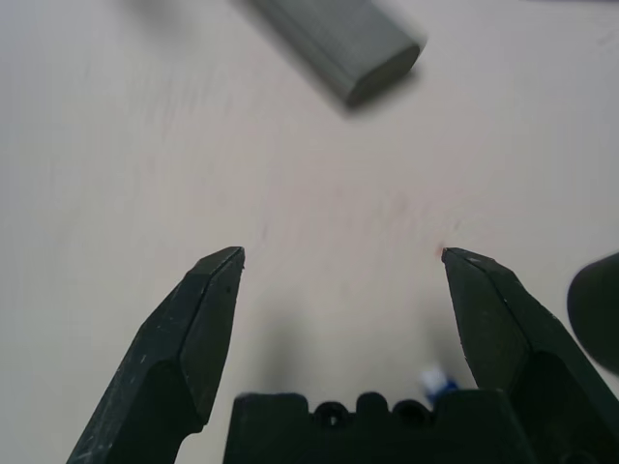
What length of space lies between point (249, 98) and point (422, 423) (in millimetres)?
181

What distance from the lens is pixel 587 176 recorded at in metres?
0.218

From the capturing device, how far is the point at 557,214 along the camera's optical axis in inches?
8.18

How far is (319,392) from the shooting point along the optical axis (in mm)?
164

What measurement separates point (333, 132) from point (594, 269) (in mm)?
149

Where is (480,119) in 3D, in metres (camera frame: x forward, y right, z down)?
(0.220, 0.101, -0.063)

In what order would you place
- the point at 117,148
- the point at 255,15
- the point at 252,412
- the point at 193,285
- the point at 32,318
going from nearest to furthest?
the point at 252,412 → the point at 193,285 → the point at 32,318 → the point at 117,148 → the point at 255,15

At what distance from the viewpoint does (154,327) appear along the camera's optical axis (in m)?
0.082

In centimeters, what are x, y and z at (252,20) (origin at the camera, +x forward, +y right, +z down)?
(21.8, -3.0, -11.9)

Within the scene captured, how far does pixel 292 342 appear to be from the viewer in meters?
0.168

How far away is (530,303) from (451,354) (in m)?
0.100

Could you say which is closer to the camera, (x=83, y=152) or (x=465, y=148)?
(x=83, y=152)

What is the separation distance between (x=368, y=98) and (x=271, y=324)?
133mm

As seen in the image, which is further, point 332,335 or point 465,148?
point 465,148

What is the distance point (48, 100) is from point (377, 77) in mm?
167

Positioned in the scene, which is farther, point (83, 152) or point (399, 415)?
point (83, 152)

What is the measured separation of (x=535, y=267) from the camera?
0.196 meters

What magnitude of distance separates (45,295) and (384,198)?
6.32 inches

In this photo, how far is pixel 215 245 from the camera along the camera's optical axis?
177 mm

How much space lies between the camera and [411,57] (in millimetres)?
209

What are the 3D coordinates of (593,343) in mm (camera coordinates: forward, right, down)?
(181, 138, 55)

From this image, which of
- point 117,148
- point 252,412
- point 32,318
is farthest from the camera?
point 117,148

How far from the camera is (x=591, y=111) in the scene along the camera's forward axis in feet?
0.766
